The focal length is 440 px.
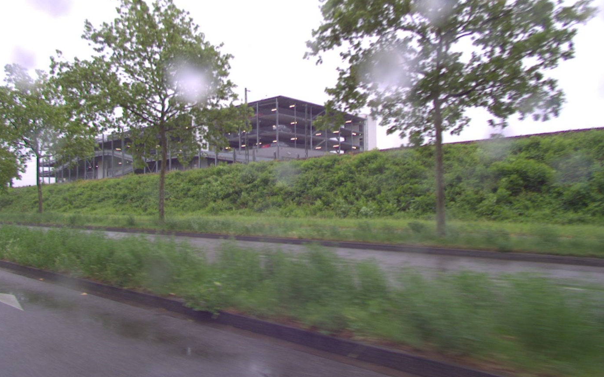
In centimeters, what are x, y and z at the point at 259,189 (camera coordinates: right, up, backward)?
(-396, -10, -3980)

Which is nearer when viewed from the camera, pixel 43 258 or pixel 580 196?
pixel 43 258

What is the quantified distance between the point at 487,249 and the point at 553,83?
493cm

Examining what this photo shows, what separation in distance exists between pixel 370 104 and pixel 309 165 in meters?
22.1

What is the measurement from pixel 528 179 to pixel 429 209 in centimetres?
551

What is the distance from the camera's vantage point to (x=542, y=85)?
14084mm

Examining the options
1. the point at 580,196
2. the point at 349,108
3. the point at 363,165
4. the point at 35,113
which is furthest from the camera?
the point at 363,165

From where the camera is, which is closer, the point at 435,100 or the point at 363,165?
the point at 435,100

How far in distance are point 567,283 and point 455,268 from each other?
247 centimetres

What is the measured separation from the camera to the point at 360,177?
112ft

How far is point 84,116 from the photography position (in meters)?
20.0

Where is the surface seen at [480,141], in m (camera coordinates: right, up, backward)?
(13.37, 3.43, -33.87)

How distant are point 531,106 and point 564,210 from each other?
499 inches

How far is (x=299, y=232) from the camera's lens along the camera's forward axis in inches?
661

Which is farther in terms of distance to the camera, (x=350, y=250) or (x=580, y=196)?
(x=580, y=196)

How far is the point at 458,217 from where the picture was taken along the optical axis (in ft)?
80.3

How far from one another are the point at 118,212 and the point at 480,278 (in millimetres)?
44957

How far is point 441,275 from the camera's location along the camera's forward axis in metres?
13.5

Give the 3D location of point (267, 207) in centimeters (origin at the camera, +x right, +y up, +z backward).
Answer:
(-279, -152, -3496)

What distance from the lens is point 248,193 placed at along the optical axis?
40135 mm

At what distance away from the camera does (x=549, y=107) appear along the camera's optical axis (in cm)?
1467

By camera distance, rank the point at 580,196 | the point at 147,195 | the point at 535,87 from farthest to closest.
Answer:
the point at 147,195 > the point at 580,196 > the point at 535,87

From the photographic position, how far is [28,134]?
1206 inches
